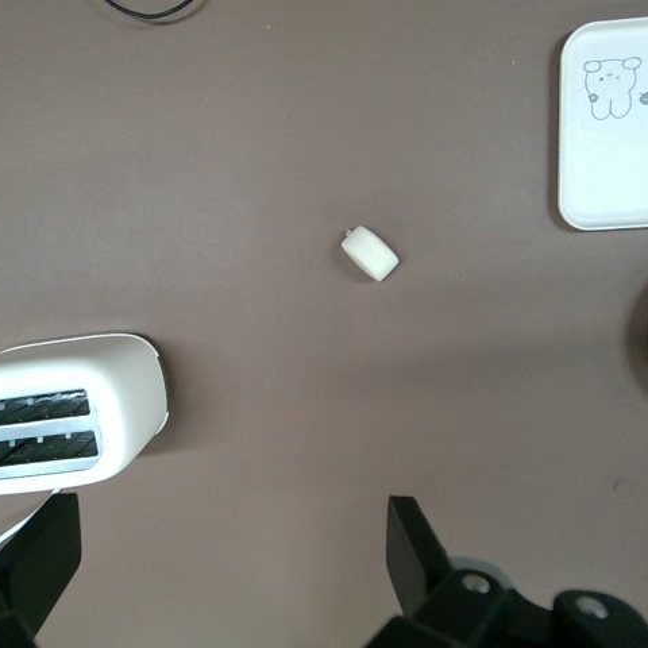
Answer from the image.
Sliding the tray at (633, 122) straight sideways out of the frame, which way is the shorter trip, left or right?
right

Would the tray at (633, 122) sit on the left once the photo is rotated through 180 degrees?
yes

